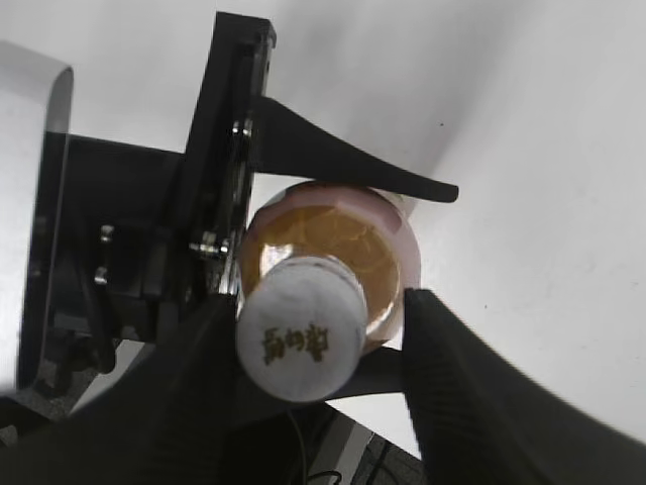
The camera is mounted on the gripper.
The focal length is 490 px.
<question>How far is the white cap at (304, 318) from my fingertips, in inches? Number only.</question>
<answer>0.6</answer>
